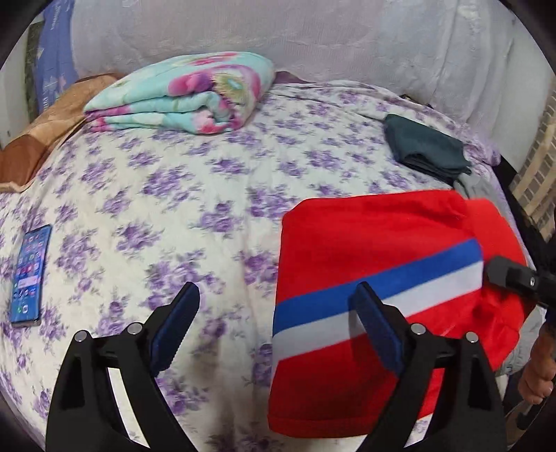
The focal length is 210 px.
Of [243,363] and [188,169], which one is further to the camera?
[188,169]

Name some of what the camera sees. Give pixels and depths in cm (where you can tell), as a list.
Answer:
- folded dark green garment [427, 148]: 42.5 cm
- phone [29, 274]
- brown pillow [45, 138]
- red pants [375, 278]: 12.0 cm
- folded floral blanket [181, 93]: 32.0 cm
- floral bedsheet [181, 194]: 25.2 cm

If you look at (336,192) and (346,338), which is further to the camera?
(336,192)

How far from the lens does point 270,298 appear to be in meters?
0.20

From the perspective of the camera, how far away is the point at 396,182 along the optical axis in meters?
0.38

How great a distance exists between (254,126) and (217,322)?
383mm

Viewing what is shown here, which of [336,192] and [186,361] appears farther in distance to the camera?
[336,192]

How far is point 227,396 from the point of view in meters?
0.12

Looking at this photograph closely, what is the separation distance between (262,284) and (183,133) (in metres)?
0.33

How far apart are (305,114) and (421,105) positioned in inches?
17.54

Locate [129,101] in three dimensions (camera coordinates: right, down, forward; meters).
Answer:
(-0.316, -0.275, 0.318)

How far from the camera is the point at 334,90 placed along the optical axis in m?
0.58

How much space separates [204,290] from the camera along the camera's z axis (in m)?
0.18

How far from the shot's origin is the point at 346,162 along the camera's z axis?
385 millimetres

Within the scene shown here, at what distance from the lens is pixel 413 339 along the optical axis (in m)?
0.06

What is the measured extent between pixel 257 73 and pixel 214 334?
54.6 cm

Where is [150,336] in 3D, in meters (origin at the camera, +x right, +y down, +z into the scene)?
(-0.049, 0.042, 0.065)

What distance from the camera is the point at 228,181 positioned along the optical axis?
0.28 meters
